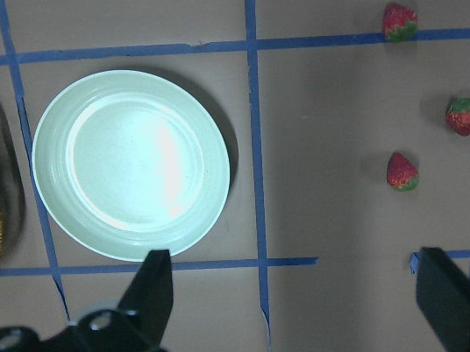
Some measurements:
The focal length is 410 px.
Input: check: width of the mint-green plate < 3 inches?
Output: no
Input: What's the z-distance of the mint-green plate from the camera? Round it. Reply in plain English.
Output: Roughly 17 inches.
